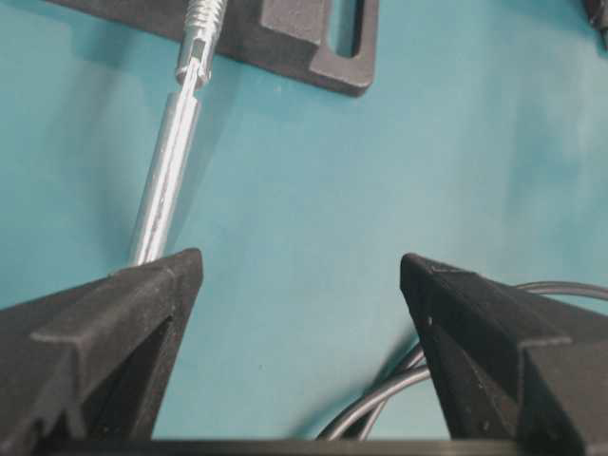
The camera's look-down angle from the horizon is 60°.
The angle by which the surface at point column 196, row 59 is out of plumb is 77°.
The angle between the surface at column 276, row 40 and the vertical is 5°.
